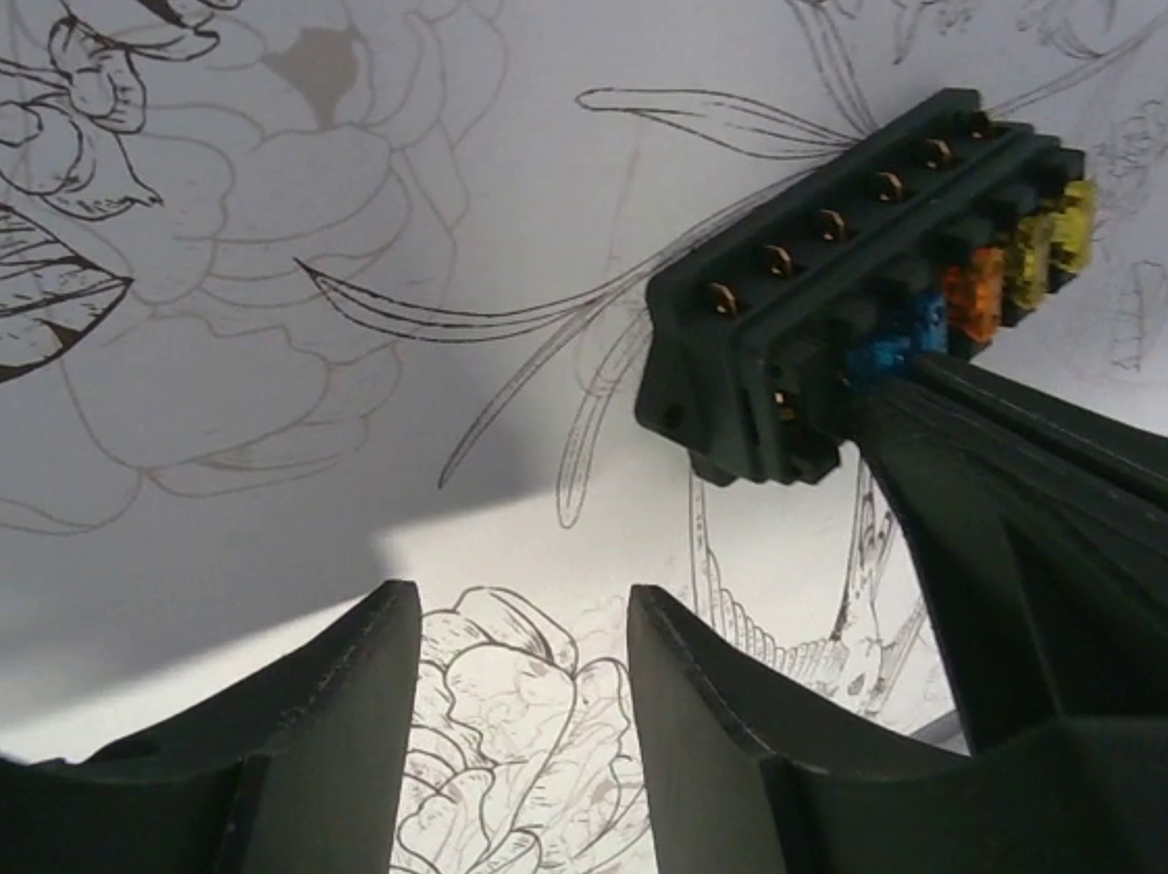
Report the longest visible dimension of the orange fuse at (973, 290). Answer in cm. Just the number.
1.8

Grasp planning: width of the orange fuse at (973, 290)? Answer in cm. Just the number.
1.1

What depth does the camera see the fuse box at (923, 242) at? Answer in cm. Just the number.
16.1

